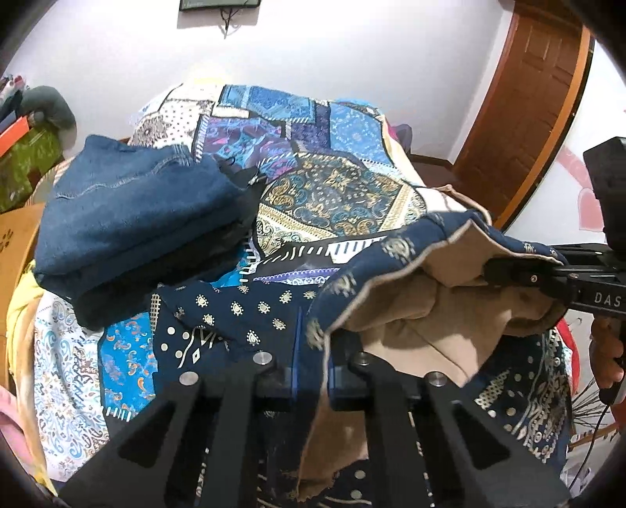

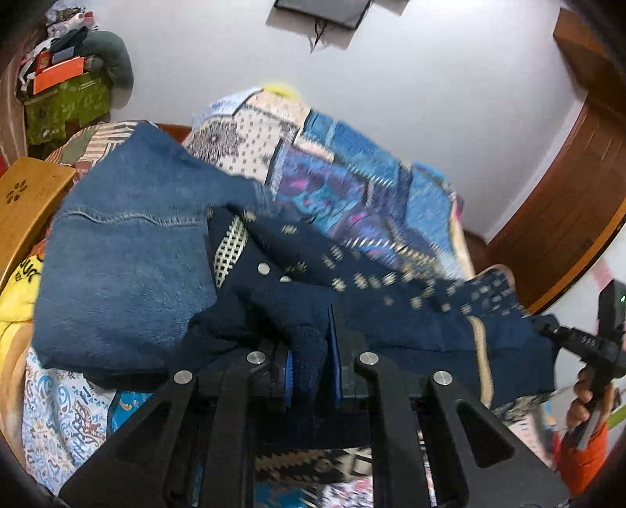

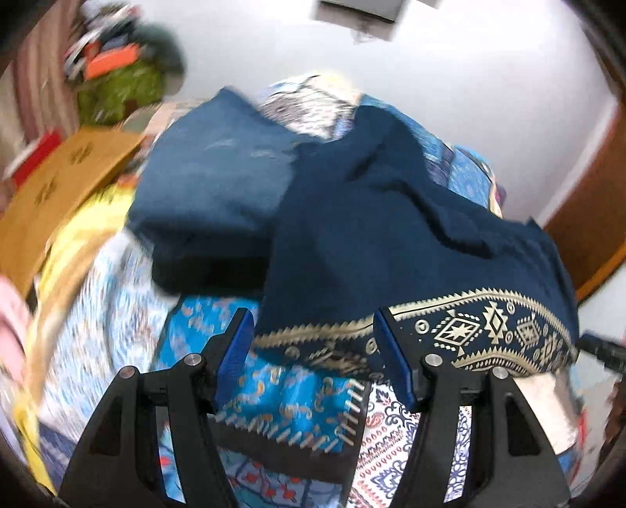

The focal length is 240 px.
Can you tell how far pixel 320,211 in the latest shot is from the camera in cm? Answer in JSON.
{"answer_cm": 17.1}

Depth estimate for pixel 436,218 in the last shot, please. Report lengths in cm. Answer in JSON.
{"answer_cm": 20.4}

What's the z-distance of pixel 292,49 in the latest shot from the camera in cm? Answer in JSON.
{"answer_cm": 91.1}

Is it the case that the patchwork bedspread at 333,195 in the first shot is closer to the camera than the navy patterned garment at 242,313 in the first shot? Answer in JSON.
{"answer": false}

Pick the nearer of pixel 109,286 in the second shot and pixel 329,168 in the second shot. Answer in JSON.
{"answer": "pixel 109,286 in the second shot"}

